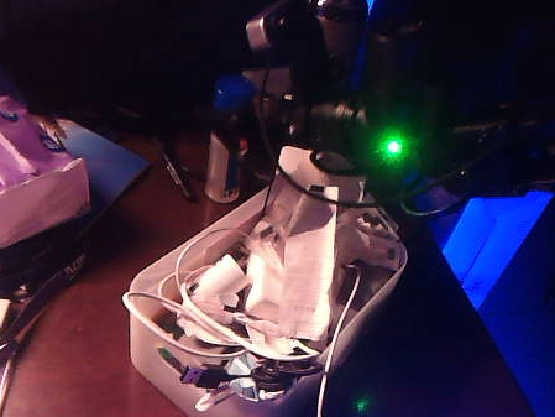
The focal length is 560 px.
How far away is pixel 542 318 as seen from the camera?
1.620 meters

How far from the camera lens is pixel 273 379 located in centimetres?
38.9

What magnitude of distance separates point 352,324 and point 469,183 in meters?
0.143

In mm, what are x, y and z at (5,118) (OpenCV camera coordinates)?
(-256, -85, 549)

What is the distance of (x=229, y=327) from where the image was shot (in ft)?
1.487

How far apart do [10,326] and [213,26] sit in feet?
1.993

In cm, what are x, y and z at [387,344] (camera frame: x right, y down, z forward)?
(10.6, 13.1, 53.4)

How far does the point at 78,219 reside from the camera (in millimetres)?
574

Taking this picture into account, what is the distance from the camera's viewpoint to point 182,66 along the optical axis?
0.821 metres

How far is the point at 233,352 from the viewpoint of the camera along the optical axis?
1.396ft

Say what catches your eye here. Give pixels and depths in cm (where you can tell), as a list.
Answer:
- translucent box (169,327)
- liquid glue (228,140)
- paper slip (305,253): 48.2 cm
- dark wooden table (66,408): 44.6 cm

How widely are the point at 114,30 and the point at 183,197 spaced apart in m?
0.364

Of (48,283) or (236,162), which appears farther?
(236,162)

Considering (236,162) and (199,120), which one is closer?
(236,162)

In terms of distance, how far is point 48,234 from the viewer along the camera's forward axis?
0.543 meters

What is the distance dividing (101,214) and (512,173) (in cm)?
40.3

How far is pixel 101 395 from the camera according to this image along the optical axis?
457 mm

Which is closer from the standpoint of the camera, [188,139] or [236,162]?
[236,162]
